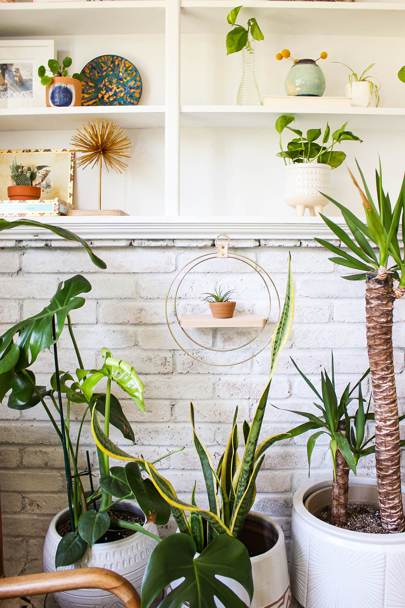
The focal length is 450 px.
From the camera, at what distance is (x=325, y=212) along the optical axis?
4.02ft

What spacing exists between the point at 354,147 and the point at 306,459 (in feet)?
2.75

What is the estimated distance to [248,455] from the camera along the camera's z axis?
0.84 metres

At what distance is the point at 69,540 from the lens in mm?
870

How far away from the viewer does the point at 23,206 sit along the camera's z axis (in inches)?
42.4

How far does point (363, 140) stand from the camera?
123cm

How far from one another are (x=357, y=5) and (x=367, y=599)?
4.18ft

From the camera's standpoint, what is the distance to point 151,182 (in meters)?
1.24

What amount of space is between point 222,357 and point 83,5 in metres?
0.91

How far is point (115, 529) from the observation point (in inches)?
39.6

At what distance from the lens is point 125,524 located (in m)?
0.89

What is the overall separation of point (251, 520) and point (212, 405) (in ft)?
0.91

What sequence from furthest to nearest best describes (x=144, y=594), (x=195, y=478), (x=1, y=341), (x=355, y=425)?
(x=195, y=478) → (x=355, y=425) → (x=1, y=341) → (x=144, y=594)

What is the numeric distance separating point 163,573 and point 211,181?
0.93 metres

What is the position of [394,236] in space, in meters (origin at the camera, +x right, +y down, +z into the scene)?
(0.36, -0.13, 0.85)

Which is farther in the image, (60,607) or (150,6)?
(150,6)

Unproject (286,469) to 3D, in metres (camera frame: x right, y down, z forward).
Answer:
(0.22, 0.42, 1.17)

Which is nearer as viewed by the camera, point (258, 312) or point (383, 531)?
point (383, 531)

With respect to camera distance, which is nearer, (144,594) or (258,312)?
(144,594)

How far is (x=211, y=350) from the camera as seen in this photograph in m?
1.09

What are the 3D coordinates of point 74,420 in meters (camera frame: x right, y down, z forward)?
(-0.33, 0.30, 1.17)

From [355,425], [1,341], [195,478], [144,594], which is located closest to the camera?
[144,594]

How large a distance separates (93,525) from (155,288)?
21.4 inches
